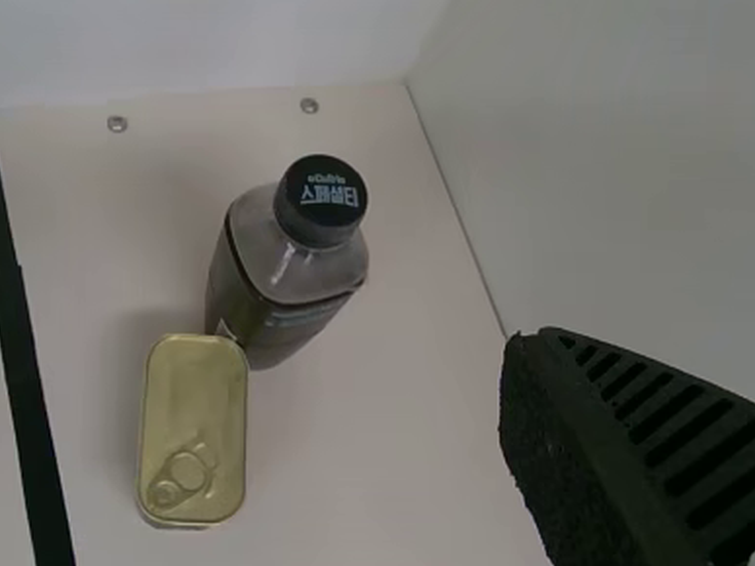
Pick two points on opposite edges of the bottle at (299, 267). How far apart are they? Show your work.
Physical span ≈ 7.4 cm
Opposite edges: (231, 205), (342, 306)
Span in the image = √((342 − 231)² + (306 − 205)²) = 150 px
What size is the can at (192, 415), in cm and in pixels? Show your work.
Physical span ≈ 10.1 cm
Opposite edges: (190, 528), (194, 334)
Span in the image = √((194 − 190)² + (528 − 334)²) = 194 px
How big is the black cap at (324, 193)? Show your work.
Physical span ≈ 4.1 cm
Opposite edges: (298, 240), (342, 162)
Span in the image = √((342 − 298)² + (240 − 162)²) = 90 px
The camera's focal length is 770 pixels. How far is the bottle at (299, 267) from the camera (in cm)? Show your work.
Depth = focal length × physical span ÷ span in the image = 770 × 7.4 ÷ 150 = 38.0 cm
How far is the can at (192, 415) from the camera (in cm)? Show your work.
Depth = focal length × physical span ÷ span in the image = 770 × 10.1 ÷ 194 = 40.1 cm
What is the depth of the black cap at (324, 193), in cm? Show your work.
Depth = focal length × physical span ÷ span in the image = 770 × 4.1 ÷ 90 = 35.1 cm
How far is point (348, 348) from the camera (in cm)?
49.5
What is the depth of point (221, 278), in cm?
39.7
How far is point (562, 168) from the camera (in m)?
0.455
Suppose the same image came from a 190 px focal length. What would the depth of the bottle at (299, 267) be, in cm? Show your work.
Depth = focal length × physical span ÷ span in the image = 190 × 7.4 ÷ 150 = 9.4 cm
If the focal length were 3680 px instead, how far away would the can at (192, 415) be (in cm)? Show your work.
Depth = focal length × physical span ÷ span in the image = 3680 × 10.1 ÷ 194 = 191.6 cm
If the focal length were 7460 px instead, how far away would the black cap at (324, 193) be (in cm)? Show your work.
Depth = focal length × physical span ÷ span in the image = 7460 × 4.1 ÷ 90 = 339.8 cm
